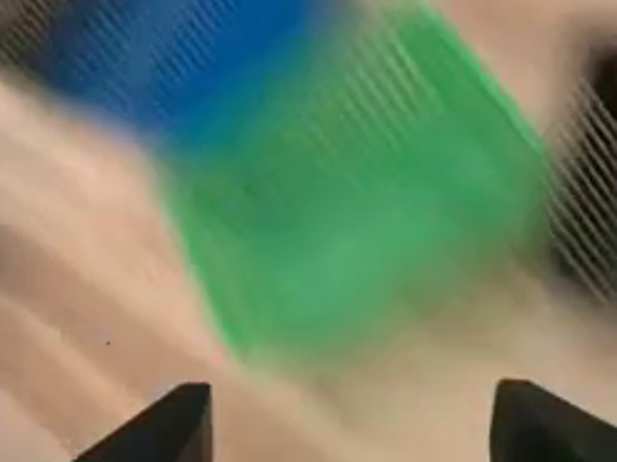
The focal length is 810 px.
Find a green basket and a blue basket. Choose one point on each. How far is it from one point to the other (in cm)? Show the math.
Green basket: pixel (373, 188), depth ≈ 37.3 cm
Blue basket: pixel (201, 1), depth ≈ 44.8 cm
Gap across the image ≈ 14.2 cm
Depth gap = 44.8 - 37.3 = 7.5 cm
Straight-line distance = sqrt(gap across the image^2 + depth gap^2) = sqrt(14.2^2 + 7.5^2) = 16.1 cm
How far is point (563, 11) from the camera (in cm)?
37.8
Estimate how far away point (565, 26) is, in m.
0.374
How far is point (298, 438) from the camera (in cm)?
36.6
